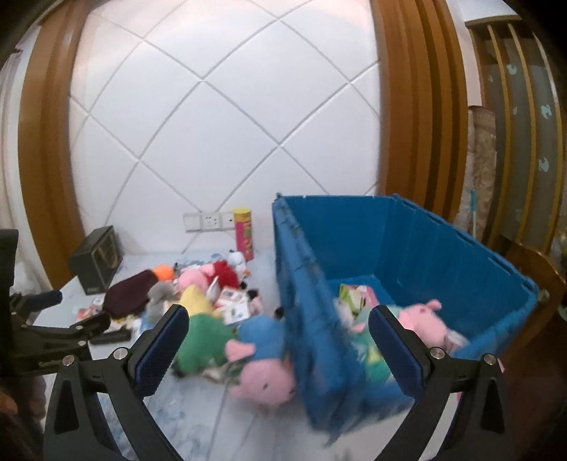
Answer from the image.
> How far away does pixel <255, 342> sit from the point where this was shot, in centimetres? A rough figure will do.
37
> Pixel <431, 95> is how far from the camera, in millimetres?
589
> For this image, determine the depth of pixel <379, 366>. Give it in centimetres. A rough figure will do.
27
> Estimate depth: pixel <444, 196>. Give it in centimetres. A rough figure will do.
80
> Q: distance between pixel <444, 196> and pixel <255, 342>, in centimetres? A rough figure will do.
102
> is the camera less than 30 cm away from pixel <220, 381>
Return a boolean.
false
